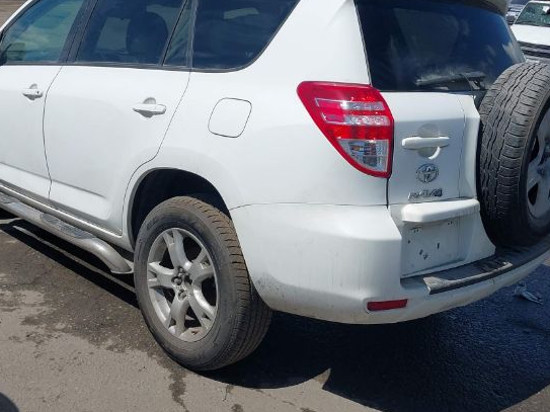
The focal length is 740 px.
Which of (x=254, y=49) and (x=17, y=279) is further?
(x=17, y=279)

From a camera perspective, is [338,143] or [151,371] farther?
[151,371]

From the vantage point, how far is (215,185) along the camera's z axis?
326cm

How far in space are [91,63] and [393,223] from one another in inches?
81.4

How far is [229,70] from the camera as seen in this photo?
3.37 m

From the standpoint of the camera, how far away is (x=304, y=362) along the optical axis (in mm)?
3837

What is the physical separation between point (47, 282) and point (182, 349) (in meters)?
1.40

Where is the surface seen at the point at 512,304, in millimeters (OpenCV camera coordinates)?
(1511, 624, 4812)

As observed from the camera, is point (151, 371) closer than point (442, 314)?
Yes

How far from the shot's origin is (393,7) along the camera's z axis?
3.33 metres

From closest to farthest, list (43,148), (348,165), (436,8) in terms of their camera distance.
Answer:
1. (348,165)
2. (436,8)
3. (43,148)

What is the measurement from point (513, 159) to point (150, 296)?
184 centimetres

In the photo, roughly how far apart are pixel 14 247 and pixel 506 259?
3281mm

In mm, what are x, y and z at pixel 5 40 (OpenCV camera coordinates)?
(-1851, -1133, 4935)

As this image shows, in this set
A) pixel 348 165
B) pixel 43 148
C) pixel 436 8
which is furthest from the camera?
pixel 43 148

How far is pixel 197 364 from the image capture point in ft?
11.5

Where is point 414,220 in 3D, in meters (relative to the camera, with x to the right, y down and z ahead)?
(0.56, 0.06, 3.01)

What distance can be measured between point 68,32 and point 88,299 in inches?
63.1

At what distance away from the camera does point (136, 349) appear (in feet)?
12.5

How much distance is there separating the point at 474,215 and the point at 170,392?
5.25ft

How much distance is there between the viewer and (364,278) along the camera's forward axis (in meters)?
2.94

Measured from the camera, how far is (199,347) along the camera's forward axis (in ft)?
11.3

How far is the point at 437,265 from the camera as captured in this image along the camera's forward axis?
10.5ft
